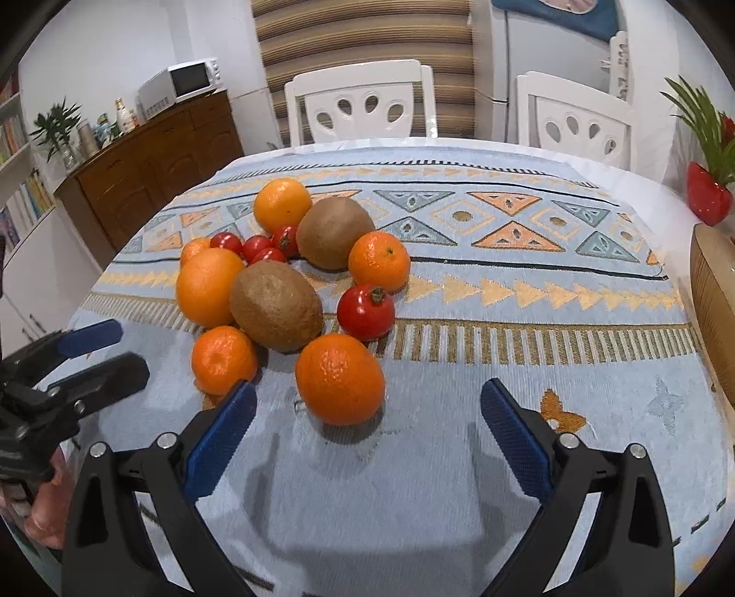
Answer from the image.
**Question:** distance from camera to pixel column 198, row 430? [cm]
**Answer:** 7 centimetres

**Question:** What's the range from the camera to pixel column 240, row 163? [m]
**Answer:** 0.53 metres

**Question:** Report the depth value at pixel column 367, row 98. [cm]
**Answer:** 57 centimetres

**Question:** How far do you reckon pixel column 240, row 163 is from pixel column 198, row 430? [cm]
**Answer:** 63 centimetres

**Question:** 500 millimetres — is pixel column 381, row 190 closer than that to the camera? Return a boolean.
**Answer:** true

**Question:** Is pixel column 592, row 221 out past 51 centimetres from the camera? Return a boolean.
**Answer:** false

